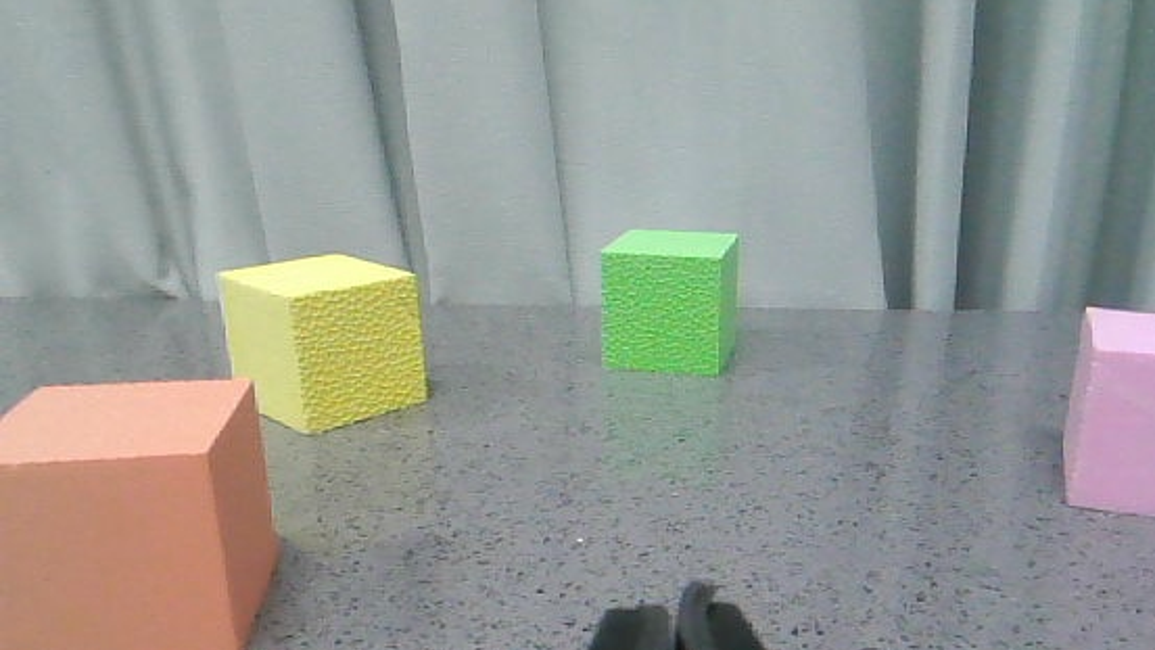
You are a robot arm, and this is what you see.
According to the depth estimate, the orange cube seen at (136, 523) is twenty-six centimetres from the camera.
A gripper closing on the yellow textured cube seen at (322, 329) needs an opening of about eight centimetres.
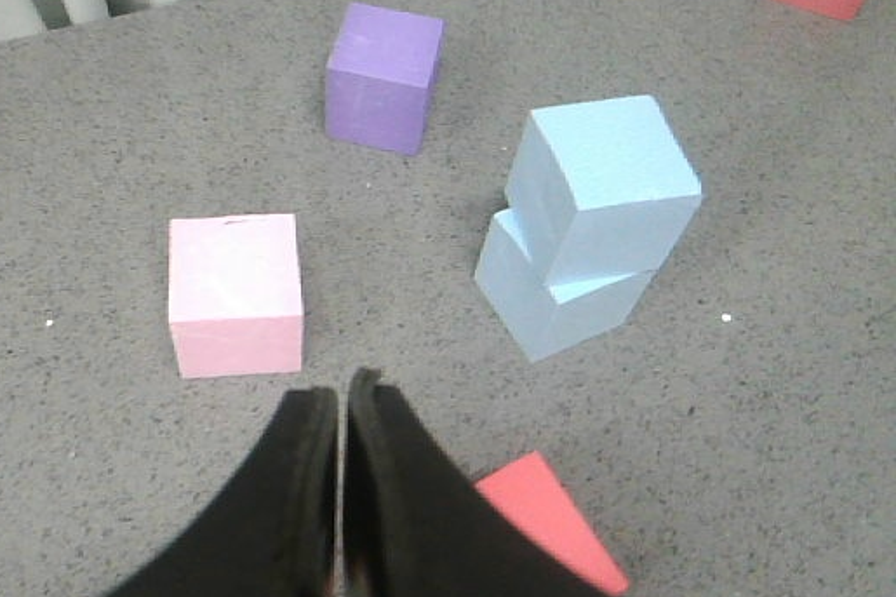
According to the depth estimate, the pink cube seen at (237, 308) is forty centimetres from the camera.
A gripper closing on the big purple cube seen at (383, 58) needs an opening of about six centimetres.
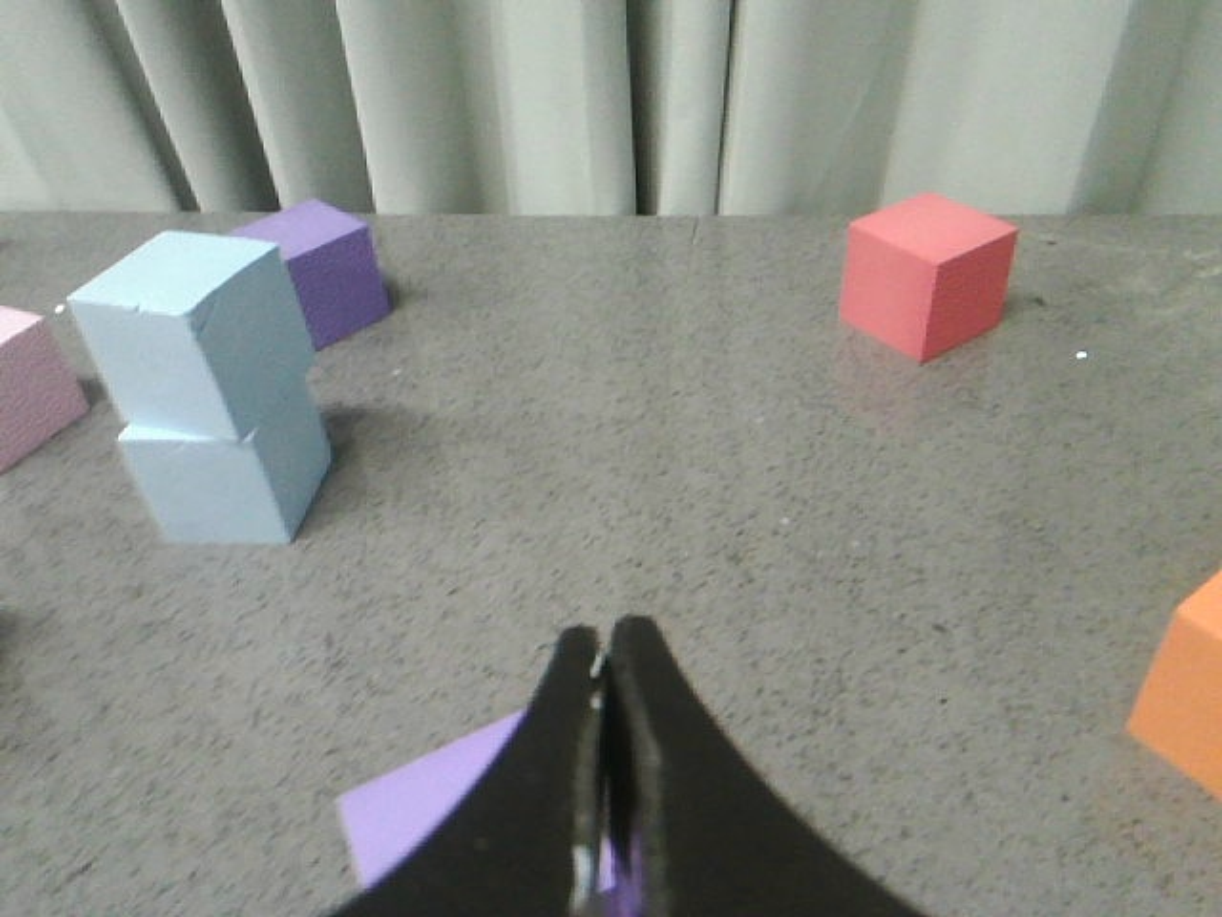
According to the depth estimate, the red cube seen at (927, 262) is forty-seven centimetres from the camera.
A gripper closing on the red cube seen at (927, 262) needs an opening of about eight centimetres.
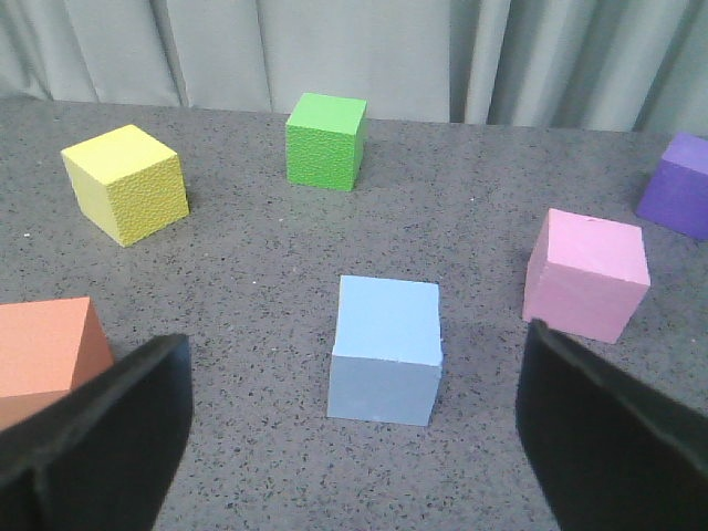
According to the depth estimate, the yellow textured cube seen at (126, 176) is thirty-nine centimetres from the camera.
